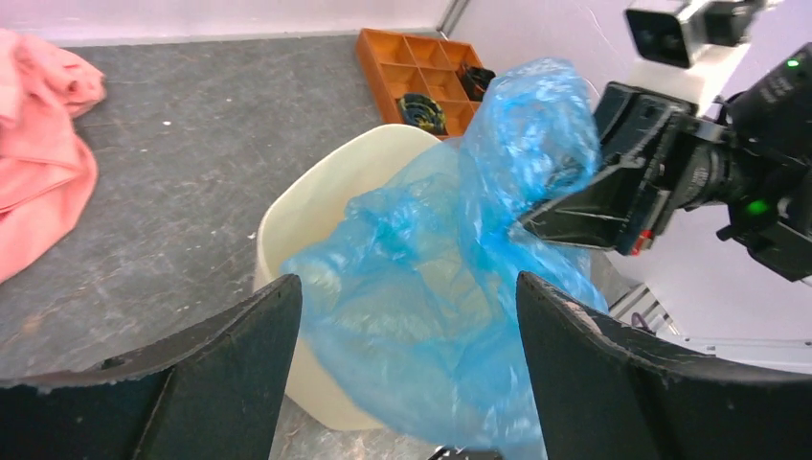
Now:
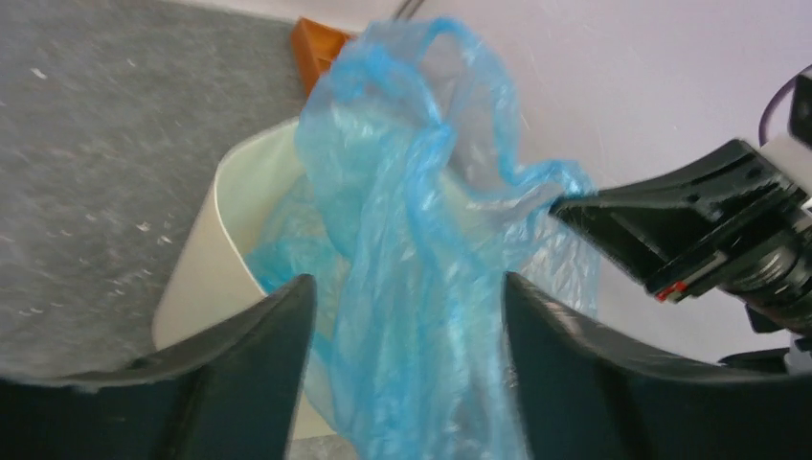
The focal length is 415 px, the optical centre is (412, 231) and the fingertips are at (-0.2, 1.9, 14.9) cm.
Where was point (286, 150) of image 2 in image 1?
[360, 157]
